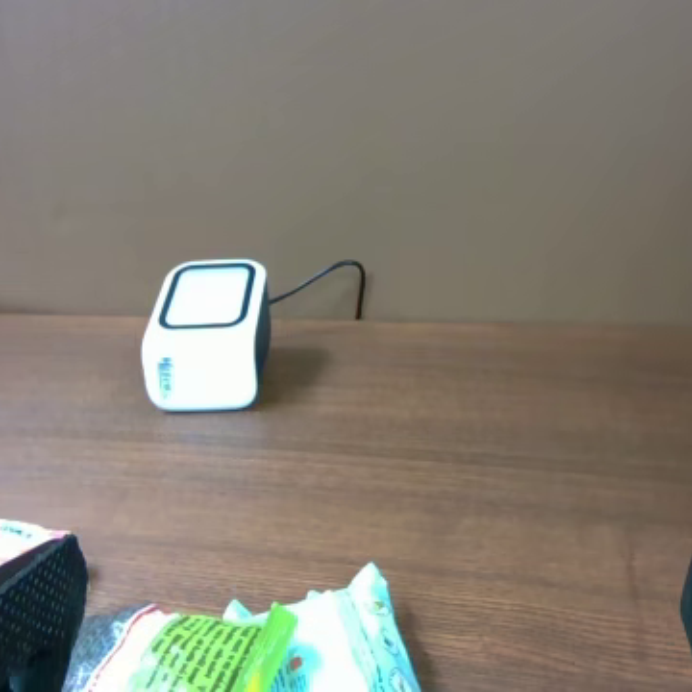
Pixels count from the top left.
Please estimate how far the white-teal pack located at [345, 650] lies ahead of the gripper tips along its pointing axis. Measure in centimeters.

10.8 cm.

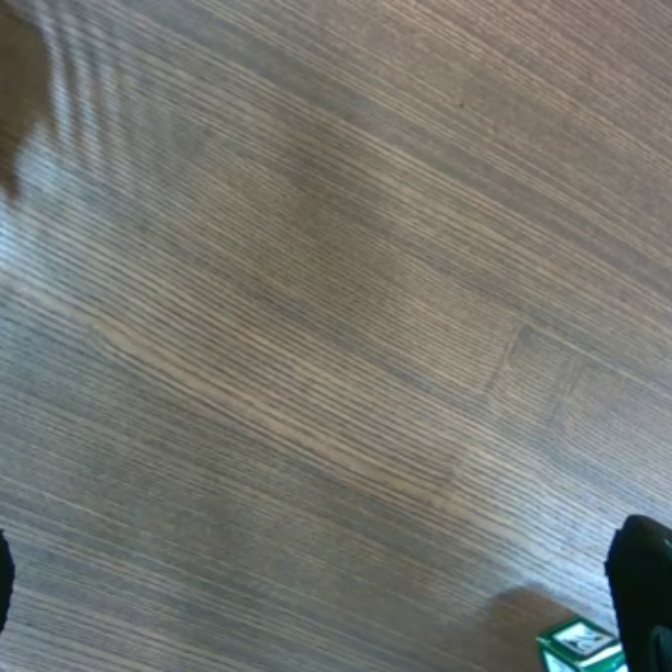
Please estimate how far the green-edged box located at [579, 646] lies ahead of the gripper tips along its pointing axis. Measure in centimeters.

11.2 cm.

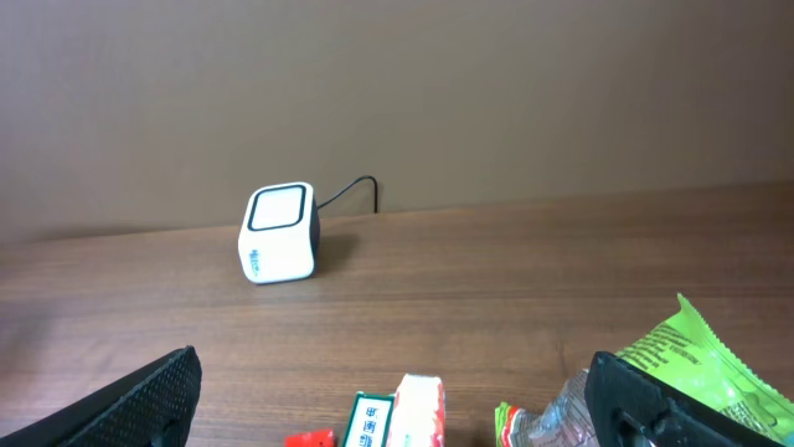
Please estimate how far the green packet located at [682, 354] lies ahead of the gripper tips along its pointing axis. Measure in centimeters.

9.0 cm.

